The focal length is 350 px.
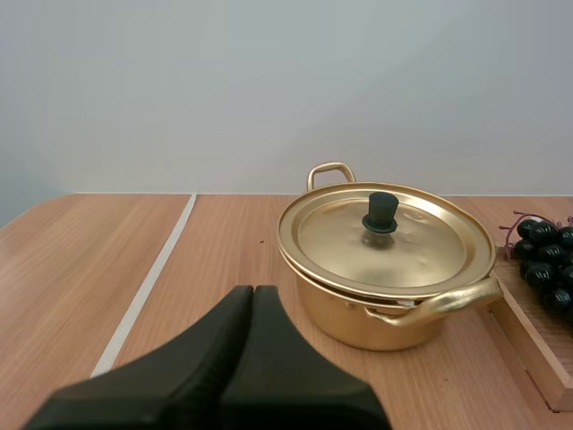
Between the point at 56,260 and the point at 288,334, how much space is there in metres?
0.383

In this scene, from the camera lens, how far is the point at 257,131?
0.455 metres

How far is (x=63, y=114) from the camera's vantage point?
447mm

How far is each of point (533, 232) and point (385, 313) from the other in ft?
0.637

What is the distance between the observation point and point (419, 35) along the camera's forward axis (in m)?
0.391

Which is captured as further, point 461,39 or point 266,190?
point 266,190

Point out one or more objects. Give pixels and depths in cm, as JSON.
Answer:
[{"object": "pot", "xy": [385, 287], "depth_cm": 23.0}]

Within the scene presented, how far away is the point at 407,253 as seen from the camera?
258mm

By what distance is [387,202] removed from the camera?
0.273 m

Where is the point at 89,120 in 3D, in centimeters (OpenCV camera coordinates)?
(-26.3, -11.7, 45.1)

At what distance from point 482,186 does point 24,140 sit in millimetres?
632

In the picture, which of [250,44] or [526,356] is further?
[250,44]

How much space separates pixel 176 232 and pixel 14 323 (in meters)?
0.173

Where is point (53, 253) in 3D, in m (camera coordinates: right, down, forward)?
(-0.263, 0.049, 0.383)

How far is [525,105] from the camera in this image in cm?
42.9

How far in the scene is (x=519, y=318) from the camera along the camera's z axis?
268 millimetres

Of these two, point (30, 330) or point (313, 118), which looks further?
point (313, 118)

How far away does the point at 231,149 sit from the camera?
469 mm
